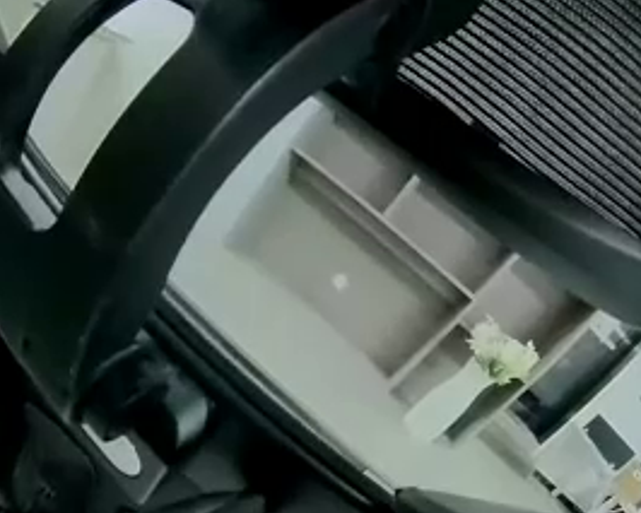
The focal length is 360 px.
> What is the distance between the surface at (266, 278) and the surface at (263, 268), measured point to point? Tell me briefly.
About 6.1 centimetres.
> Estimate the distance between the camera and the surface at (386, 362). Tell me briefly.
Its depth is about 100.9 centimetres.
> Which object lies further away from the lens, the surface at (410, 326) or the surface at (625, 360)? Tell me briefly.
I'd go with the surface at (625, 360).
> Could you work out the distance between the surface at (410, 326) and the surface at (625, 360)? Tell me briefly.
Estimated: 372.1 centimetres.
